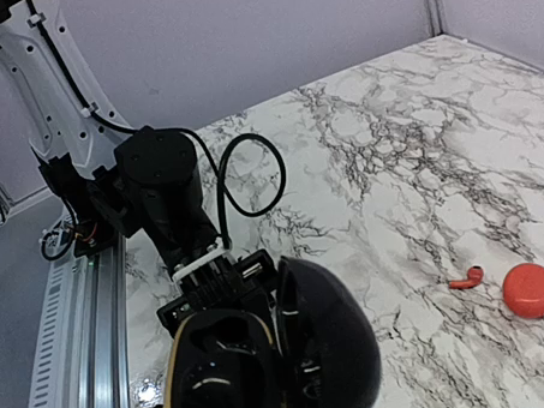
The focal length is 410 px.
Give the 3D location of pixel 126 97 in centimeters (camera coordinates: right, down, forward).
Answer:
(-27.1, -20.3, 73.3)

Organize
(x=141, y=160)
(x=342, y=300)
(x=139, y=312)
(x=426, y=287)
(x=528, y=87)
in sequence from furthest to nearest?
(x=528, y=87)
(x=139, y=312)
(x=426, y=287)
(x=141, y=160)
(x=342, y=300)

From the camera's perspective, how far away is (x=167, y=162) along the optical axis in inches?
11.95

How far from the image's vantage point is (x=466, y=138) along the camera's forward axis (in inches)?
19.38

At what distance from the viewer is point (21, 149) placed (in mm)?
706

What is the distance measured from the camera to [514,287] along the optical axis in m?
0.293

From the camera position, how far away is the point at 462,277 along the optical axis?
339 mm

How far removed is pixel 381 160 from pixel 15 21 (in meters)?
0.430

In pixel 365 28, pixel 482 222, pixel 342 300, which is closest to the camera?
pixel 342 300

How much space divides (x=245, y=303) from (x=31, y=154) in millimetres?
642

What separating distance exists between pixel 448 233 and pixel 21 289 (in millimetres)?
560

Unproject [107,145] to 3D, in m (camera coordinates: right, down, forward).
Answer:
(-0.149, -0.054, 0.354)

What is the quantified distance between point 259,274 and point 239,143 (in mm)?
337

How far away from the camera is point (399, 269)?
1.214ft

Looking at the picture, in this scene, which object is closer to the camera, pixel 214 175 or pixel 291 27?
pixel 214 175

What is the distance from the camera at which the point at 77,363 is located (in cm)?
38.2

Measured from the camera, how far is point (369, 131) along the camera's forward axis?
1.864 feet

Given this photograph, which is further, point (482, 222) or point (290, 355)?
point (482, 222)

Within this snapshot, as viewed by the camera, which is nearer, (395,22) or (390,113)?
(390,113)

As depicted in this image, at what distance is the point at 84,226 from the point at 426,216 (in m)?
0.450

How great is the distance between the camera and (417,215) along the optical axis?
0.417 metres

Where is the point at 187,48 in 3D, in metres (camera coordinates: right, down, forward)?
(-0.150, -0.288, 0.717)

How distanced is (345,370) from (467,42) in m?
0.864
